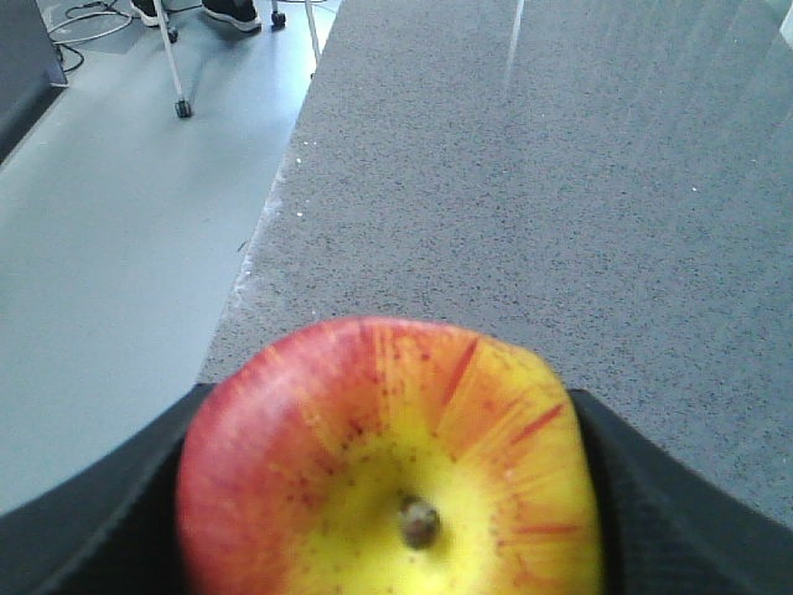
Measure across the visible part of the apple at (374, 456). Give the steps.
Actual span ≈ 6.0 cm
Edge pixels: (181, 456), (585, 456)
Span in pixels = 585 - 181 = 404 px
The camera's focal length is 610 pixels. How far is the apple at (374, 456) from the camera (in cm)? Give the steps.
Distance from the camera = focal length × actual span / span in pixels = 610 × 6.0 / 404 = 9.1 cm
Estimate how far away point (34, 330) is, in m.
1.562
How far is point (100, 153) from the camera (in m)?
2.026
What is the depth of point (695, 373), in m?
0.518
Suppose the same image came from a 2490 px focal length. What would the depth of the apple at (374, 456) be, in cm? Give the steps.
Distance from the camera = focal length × actual span / span in pixels = 2490 × 6.0 / 404 = 37.0 cm
